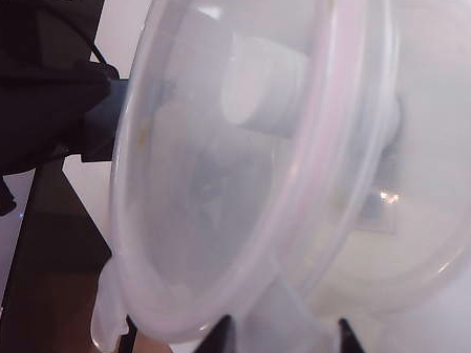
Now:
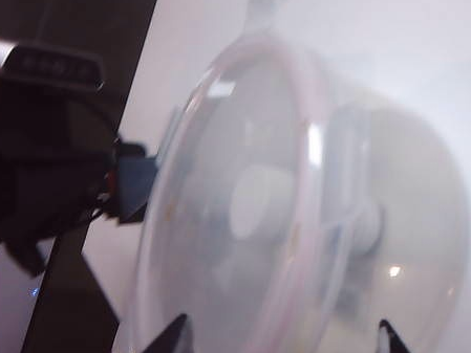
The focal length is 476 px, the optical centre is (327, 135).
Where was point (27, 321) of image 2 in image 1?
[12, 244]
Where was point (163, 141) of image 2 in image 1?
[141, 51]
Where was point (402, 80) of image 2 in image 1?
out of view
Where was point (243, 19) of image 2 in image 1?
out of view
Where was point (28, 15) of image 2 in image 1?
out of view
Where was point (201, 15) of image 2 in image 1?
out of view
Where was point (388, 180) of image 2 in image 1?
[411, 68]
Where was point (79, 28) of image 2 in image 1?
out of view
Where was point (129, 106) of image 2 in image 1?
[104, 17]
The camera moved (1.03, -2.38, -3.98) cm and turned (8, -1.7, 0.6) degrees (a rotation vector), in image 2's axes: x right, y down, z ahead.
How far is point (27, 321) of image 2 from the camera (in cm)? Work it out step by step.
Match in image 1: (12, 244)
Lens distortion: small
With the camera's turn undone = (12, 244) rotated by (-8, 1.7, -0.6) degrees = (20, 317)
Shift in x = 20 - 27 = -7 px, too small to triangulate
Depth ≈ 118.6 cm
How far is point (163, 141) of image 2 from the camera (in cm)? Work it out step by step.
Match in image 1: (141, 51)
Lens distortion: small
With the camera's turn undone = (141, 51) rotated by (-8, 1.7, -0.6) degrees = (159, 121)
Shift in y = 121 - 141 = -20 px
Pixels from centre = 121 - 135 = -14 px
Depth = (focal length * move down - pixels from centre * move ahead) / shift = (476 * (-2.38) - (-14) * (-3.98)) / (-20) = (-1132.88 - 55.72) / (-20) = -1188.6 / (-20) = 59.4 cm
